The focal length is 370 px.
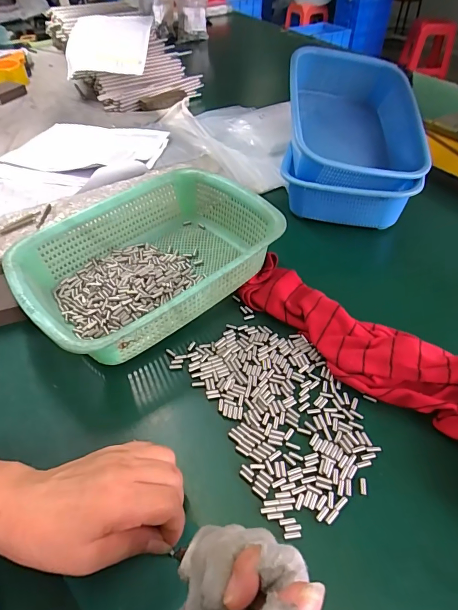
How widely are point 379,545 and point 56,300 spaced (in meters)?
0.427

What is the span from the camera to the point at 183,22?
1453 millimetres

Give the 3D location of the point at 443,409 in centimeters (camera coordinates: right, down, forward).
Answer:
(20.0, 9.8, 35.0)

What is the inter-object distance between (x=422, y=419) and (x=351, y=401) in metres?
0.066

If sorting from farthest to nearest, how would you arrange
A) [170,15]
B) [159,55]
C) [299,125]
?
1. [170,15]
2. [159,55]
3. [299,125]

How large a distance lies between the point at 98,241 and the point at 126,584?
39.1 cm

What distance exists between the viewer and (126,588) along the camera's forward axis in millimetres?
272

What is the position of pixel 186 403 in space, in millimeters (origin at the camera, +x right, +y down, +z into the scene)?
(-43, 100, 382)

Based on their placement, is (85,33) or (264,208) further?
(85,33)

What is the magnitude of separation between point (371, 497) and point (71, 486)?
0.780ft

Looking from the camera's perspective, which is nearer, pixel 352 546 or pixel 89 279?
pixel 352 546

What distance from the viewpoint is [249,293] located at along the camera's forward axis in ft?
1.534

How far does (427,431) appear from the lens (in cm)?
35.2

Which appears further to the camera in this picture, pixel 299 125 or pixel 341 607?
pixel 299 125

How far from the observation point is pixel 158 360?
41.7 centimetres

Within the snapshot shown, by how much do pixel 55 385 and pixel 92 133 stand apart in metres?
0.645

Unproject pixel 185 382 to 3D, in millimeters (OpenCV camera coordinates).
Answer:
(-46, 82, 397)

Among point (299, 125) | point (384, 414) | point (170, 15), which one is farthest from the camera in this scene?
point (170, 15)

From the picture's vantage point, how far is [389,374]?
36.9 cm

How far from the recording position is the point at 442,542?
0.292 metres

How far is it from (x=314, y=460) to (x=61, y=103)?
1.065 m

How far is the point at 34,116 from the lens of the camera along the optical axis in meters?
0.923

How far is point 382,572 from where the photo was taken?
11.00 inches
